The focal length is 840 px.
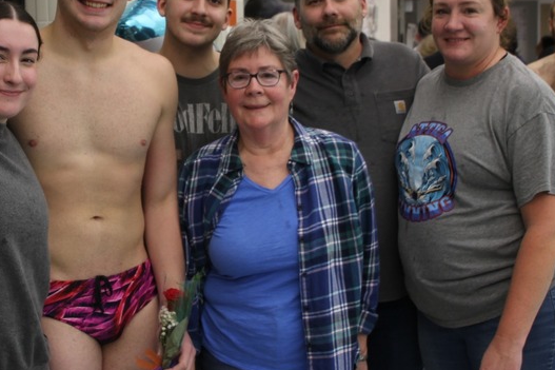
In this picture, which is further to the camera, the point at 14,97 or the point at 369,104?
the point at 369,104

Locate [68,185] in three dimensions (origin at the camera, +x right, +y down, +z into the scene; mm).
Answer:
(-500, 1, 1993)

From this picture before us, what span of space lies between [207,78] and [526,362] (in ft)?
3.76

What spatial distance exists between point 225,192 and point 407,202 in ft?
1.64

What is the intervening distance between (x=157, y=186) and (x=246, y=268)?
15.1 inches

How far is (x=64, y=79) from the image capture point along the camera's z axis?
2.02m

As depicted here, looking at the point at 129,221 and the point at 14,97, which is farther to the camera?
the point at 129,221

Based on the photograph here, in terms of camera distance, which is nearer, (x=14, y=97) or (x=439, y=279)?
(x=14, y=97)

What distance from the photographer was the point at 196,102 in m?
2.48

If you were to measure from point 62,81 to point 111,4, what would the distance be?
22cm

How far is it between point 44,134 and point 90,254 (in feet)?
1.02

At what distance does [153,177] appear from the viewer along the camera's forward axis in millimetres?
2161

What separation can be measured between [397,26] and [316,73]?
8180 mm

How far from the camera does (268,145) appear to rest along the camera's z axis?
6.58ft

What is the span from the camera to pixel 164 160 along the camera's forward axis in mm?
2167

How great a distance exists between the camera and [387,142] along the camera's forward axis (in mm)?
2303

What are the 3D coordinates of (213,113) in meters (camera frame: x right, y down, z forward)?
(-0.19, -0.21, 2.47)

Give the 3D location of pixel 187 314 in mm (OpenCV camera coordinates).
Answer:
(-207, 298, 1959)

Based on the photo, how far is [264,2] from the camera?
4.06 metres

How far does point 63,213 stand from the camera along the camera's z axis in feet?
6.54

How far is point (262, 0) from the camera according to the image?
4.06 meters
